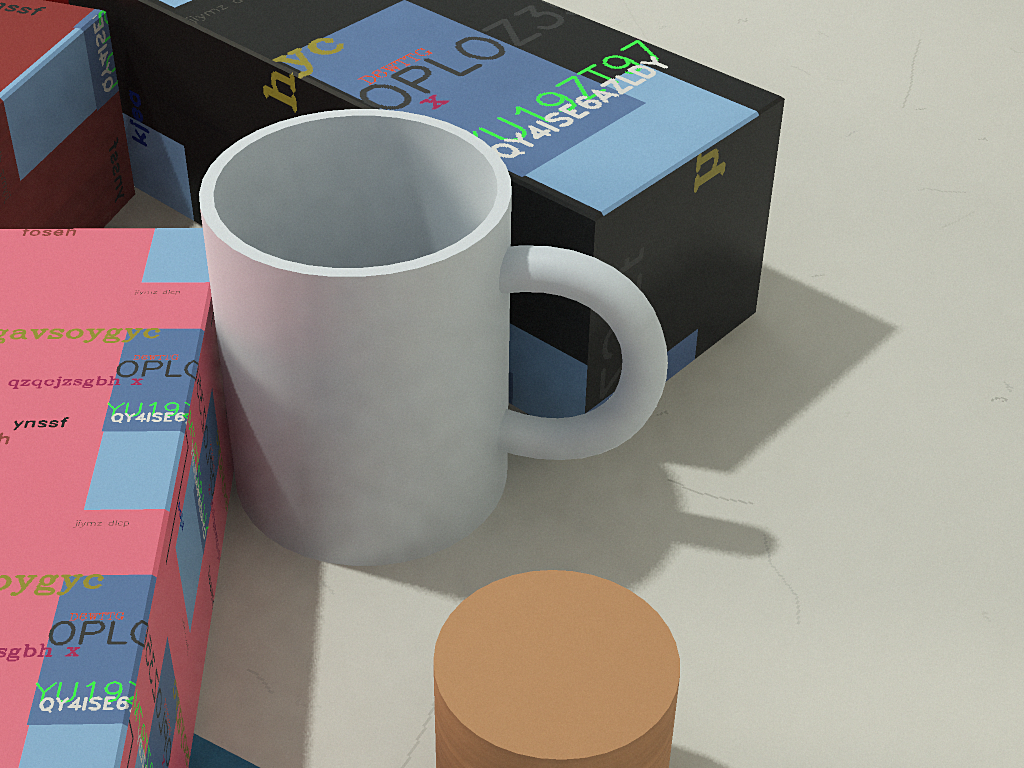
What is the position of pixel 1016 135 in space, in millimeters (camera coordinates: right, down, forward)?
(165, -81, 523)

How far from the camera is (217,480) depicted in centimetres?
36.4

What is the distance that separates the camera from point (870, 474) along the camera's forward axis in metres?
0.395

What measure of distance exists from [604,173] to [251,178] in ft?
0.266

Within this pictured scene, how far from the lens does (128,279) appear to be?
361 millimetres

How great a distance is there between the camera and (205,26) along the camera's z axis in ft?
1.400

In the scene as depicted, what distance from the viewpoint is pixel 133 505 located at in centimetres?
30.4

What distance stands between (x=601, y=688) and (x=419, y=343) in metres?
0.085

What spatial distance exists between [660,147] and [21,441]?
162mm

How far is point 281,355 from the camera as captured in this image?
333mm

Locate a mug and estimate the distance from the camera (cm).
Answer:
(394,350), 33.0 cm

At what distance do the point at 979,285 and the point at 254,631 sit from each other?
0.762ft

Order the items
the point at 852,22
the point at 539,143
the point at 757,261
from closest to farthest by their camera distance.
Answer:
the point at 539,143
the point at 757,261
the point at 852,22

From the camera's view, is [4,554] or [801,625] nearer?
[4,554]

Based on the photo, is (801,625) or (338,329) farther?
(801,625)

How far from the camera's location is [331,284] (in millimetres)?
318

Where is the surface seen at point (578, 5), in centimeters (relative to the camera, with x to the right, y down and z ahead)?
(2.5, -14.0, 59.1)

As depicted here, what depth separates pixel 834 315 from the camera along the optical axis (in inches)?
17.53
